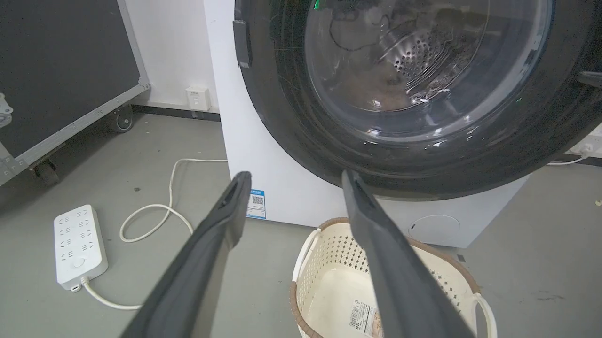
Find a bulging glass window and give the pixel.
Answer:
(423, 61)

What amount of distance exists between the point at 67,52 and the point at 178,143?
44.3cm

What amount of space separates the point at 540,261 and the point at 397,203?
18.42 inches

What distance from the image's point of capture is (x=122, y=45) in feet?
2.853

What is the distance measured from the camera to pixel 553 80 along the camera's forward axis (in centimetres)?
27.6

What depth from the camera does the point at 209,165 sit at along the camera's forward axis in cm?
84.3

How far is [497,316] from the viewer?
18.89 inches

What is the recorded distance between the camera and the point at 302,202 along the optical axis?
55.8cm

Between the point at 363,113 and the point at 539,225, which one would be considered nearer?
the point at 363,113

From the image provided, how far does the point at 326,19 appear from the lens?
1.114 ft

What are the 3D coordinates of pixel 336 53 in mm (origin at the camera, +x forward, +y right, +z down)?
(374, 60, -183)

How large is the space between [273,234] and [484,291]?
52.7 cm

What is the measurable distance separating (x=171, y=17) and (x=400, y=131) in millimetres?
954

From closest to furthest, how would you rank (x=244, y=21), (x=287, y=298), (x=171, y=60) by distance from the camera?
(x=244, y=21), (x=287, y=298), (x=171, y=60)

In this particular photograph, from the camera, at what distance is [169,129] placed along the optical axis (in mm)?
1043

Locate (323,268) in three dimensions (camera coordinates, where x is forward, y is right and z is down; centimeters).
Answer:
(54.0, 5.7, 24.7)

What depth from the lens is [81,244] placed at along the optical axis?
0.548 metres

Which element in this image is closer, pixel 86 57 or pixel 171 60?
pixel 86 57
